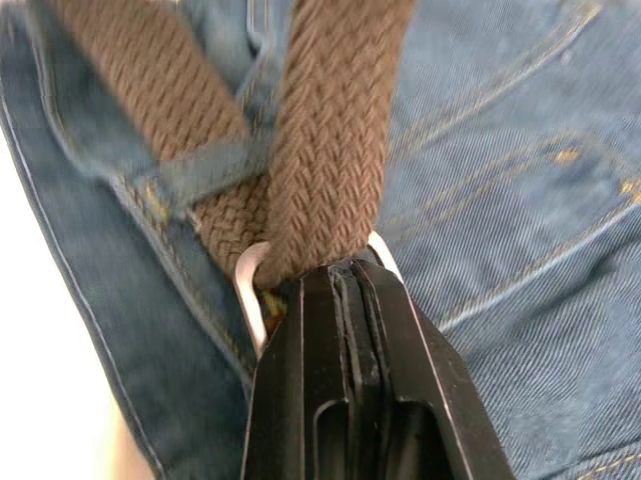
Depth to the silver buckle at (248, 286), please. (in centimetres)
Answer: About 8.9cm
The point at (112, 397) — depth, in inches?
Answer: About 4.3in
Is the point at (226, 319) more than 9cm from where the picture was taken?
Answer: Yep
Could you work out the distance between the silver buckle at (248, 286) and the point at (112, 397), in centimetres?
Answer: About 5.7cm
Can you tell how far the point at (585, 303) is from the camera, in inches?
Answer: About 4.4in
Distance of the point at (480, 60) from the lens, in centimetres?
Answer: About 17.9cm
